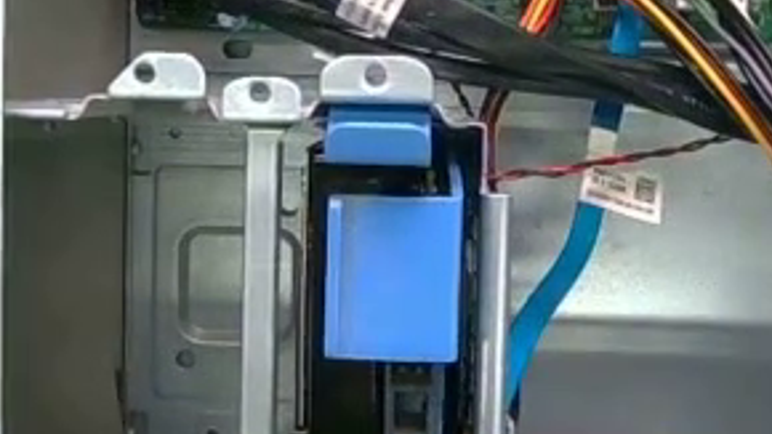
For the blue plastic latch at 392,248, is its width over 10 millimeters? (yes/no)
yes
